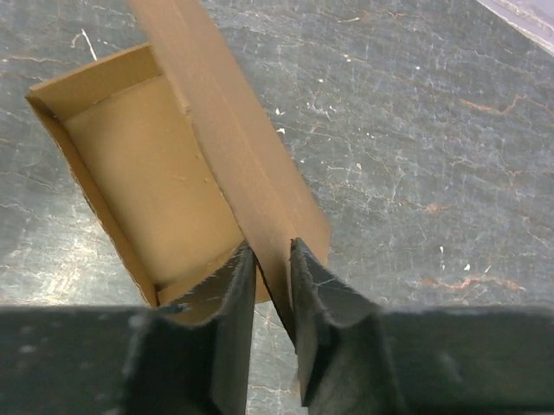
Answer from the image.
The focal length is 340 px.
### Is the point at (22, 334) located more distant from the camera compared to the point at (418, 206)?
No.

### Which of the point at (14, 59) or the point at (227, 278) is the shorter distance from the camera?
The point at (227, 278).

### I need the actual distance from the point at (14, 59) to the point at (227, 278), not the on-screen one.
42.0 cm.

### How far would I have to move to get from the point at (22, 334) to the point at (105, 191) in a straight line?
36.5 cm.

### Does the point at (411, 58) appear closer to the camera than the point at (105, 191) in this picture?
No.

